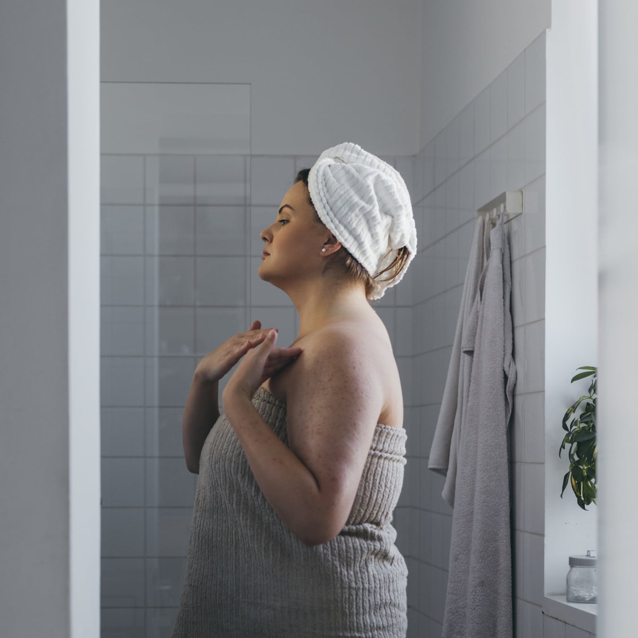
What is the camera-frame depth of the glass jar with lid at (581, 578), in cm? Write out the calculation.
Edges: (587, 553), (587, 603)
Actual size across the line of sight ≈ 9.0 cm
Size in pixels = 603 - 553 = 50 px
Focal length ≈ 1100 px
Depth = focal length · actual size / size in pixels = 1100 · 9.0 / 50 = 198.0 cm
